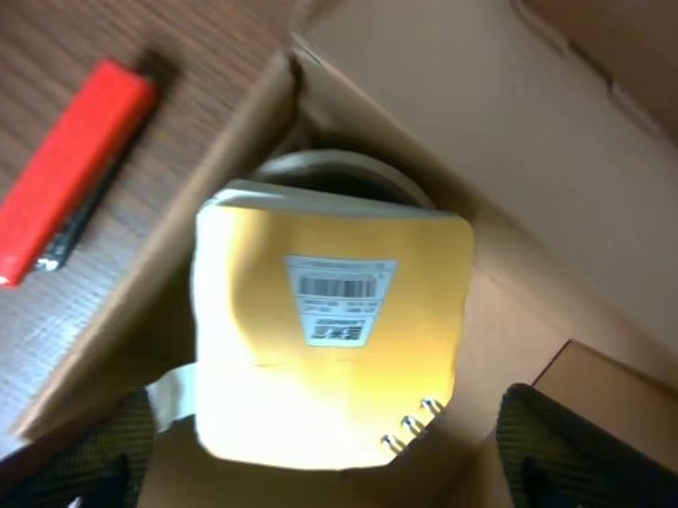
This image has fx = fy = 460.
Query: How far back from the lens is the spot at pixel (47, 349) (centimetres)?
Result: Maybe 22.0 centimetres.
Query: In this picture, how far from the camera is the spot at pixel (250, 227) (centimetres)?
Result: Estimated at 12.5 centimetres.
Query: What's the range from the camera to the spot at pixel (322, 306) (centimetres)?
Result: The camera is 13.0 centimetres from the spot at pixel (322, 306).
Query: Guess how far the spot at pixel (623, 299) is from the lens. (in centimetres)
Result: Close to 14.4 centimetres.
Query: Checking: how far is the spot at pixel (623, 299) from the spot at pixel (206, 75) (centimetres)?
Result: Close to 19.3 centimetres.
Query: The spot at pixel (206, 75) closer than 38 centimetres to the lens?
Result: yes
